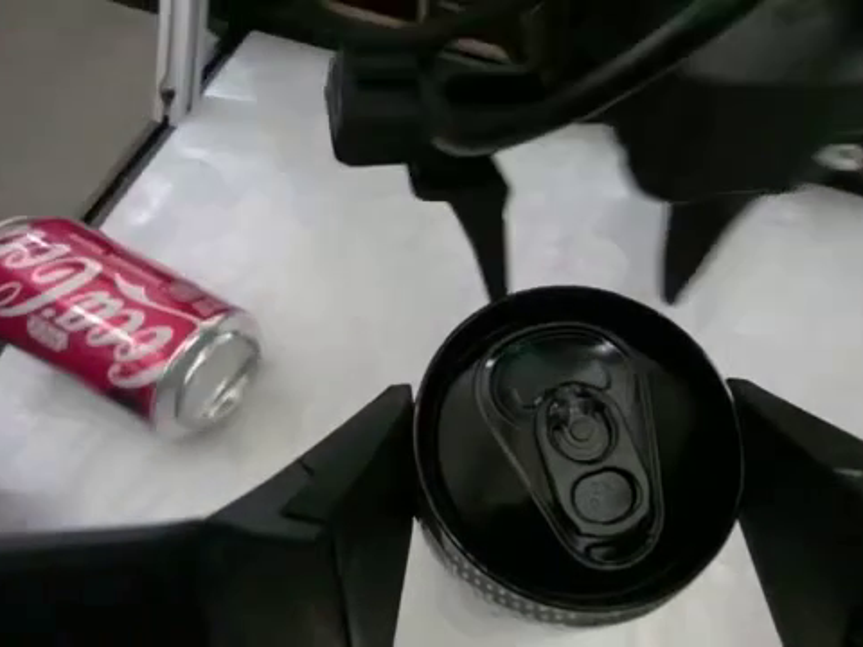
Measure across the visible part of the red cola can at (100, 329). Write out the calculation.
Real span ≈ 6.0 cm
Endpoints: (74, 376), (141, 257)
Span in pixels = sqrt((141 - 74)^2 + (376 - 257)^2) = 137 px
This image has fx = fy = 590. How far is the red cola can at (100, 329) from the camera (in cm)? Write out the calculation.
Depth = focal length * real span / span in pixels = 590 * 6.0 / 137 = 25.8 cm
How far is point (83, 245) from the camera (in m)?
0.272
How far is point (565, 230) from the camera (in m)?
0.383
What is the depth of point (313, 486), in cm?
6.9
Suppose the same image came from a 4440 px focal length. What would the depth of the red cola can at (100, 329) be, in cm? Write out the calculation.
Depth = focal length * real span / span in pixels = 4440 * 6.0 / 137 = 194.5 cm
